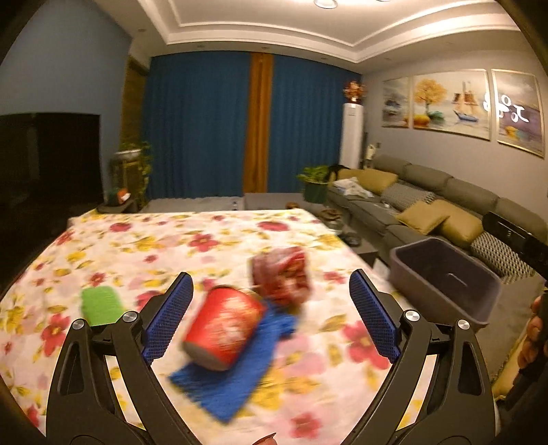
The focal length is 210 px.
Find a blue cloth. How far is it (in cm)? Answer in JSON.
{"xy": [233, 380], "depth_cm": 15.7}
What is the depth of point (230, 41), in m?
2.138
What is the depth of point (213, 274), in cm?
33.7
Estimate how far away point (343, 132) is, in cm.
317.8
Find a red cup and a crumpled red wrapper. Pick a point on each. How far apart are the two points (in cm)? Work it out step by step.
Red cup: at (223, 329), depth ≈ 16.8 cm
Crumpled red wrapper: at (281, 278), depth ≈ 25.9 cm
Offset across the image ≈ 6.1 cm
Depth offset = 25.9 − 16.8 = 9.1 cm
Total distance = √(offset across the image² + depth offset²) = √(6.1² + 9.1²) = 11.0 cm
